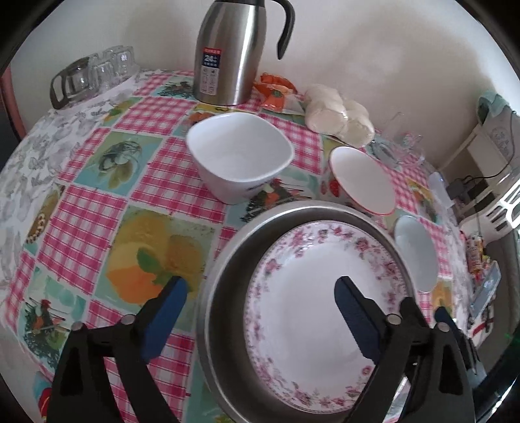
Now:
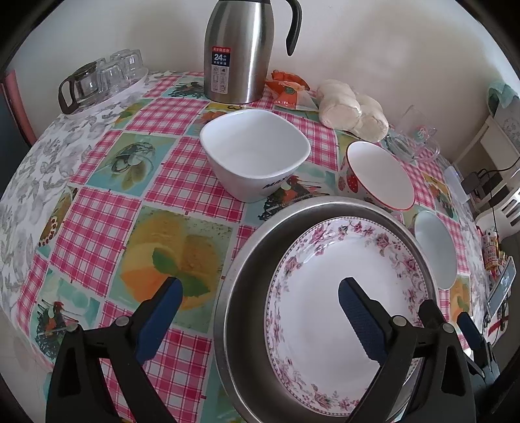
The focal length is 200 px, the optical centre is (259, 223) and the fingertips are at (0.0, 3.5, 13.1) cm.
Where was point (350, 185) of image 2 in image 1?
[332, 190]
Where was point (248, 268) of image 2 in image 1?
[229, 269]
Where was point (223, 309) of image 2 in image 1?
[205, 309]
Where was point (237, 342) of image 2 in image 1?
[219, 341]
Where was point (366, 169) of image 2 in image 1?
[349, 174]
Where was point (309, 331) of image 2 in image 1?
[290, 330]
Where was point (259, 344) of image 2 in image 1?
[240, 342]
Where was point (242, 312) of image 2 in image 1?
[223, 312]
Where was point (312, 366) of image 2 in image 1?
[293, 364]
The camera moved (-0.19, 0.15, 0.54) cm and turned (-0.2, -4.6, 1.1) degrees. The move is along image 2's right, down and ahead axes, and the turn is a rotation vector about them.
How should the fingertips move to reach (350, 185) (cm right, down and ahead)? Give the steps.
Same point in image 1: (332, 190)
Lens distortion: small
Without the rotation = (332, 190) rotated by (0.2, 4.6, -1.1) degrees = (350, 187)
Parallax in y = 187 - 185 = 2 px, too small to triangulate
Depth by eye ≈ 20.8 cm
Right of the camera ≈ 10.5 cm
Down from the camera ≈ -4.3 cm
Offset = (right, down, depth) - fingertips = (10.5, -4.3, 20.8) - (0.0, 3.5, 13.1) = (10.5, -7.8, 7.7) cm
Between the fingers? no
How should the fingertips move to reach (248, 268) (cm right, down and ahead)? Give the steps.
Same point in image 1: (229, 269)
Lens distortion: small
Without the rotation = (229, 269) rotated by (0.2, 4.6, -1.1) degrees = (246, 268)
Parallax in x = 246 - 248 = -2 px, too small to triangulate
Depth by eye ≈ 13.4 cm
Right of the camera = (x - centre x) * depth / focal length = (248 - 259) * 13.4 / 200 = -0.7 cm
Down from the camera = (y - centre y) * depth / focal length = (268 - 223) * 13.4 / 200 = 3.0 cm
Offset = (right, down, depth) - fingertips = (-0.7, 3.0, 13.4) - (0.0, 3.5, 13.1) = (-0.7, -0.5, 0.3) cm
Between the fingers? yes
